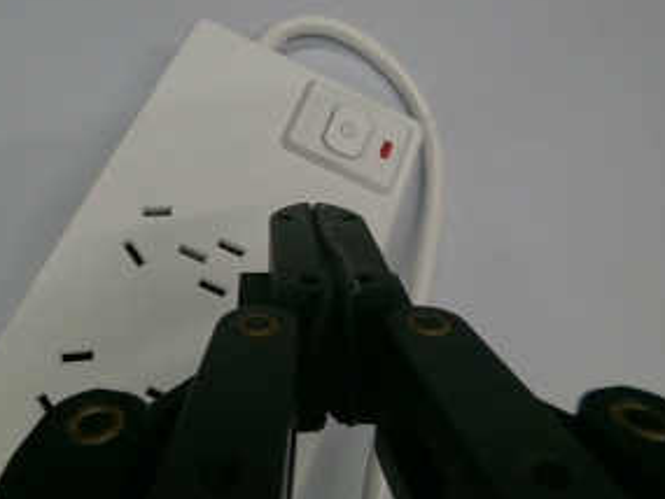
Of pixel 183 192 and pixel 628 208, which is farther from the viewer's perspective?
pixel 628 208

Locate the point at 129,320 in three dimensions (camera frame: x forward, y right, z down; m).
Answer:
(0.128, -0.053, 0.019)

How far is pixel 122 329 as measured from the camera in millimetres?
126

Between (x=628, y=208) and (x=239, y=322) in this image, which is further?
(x=628, y=208)

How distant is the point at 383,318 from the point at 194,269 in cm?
7.3

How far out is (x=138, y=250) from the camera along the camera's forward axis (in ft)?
0.438

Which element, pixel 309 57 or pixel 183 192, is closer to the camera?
pixel 183 192

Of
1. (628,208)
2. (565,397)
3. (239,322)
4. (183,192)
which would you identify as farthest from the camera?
(628,208)

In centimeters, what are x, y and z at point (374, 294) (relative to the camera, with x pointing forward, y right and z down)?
(8.1, 0.6, 0.7)

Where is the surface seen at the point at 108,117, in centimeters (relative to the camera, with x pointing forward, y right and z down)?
(16.8, -7.8, -4.6)

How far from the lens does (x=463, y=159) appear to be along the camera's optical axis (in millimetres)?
206

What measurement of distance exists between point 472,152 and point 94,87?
0.479 feet

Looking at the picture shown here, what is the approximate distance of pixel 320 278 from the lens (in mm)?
83

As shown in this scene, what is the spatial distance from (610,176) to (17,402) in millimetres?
233

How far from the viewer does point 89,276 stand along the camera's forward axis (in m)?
0.128

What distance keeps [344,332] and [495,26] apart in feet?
0.665

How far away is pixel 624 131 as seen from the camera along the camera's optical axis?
23.7cm

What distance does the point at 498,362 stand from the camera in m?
0.069

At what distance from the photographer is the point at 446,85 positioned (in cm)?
21.5

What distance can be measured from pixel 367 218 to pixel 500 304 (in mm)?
67

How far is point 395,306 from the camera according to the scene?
8.2cm

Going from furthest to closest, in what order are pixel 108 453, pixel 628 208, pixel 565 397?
pixel 628 208 > pixel 565 397 > pixel 108 453

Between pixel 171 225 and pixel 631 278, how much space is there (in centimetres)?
18.0
